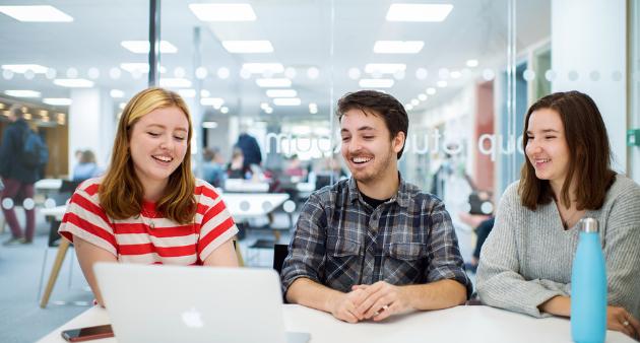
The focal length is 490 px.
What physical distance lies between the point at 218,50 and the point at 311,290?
270 cm

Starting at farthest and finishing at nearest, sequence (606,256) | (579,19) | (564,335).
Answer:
(579,19)
(606,256)
(564,335)

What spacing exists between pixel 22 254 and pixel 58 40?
5.56ft

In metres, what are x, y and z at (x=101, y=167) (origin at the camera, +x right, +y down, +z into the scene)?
(-1.72, -0.03, 3.89)

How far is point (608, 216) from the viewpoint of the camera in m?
1.43

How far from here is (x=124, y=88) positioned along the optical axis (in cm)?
368

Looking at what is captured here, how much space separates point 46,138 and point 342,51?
7.78 feet

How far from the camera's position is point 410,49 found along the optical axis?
3.63m

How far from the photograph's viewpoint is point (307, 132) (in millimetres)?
3664

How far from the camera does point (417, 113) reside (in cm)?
361

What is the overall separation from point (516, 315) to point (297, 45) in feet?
9.14

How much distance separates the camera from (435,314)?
50.1 inches

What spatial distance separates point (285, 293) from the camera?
147 centimetres

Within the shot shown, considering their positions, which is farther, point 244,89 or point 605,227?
point 244,89

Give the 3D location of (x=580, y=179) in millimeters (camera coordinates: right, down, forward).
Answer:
(785, 23, 1490)

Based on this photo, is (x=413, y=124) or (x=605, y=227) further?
(x=413, y=124)

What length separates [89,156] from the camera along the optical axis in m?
3.88

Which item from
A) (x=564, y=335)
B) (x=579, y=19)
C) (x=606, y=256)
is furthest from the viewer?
(x=579, y=19)

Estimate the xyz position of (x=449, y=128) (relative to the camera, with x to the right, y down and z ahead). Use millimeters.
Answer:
(963, -321, 3678)

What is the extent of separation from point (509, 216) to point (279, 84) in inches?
97.2

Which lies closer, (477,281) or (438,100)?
(477,281)

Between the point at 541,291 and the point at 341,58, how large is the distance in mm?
2681

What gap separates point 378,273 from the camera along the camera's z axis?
1.59 m
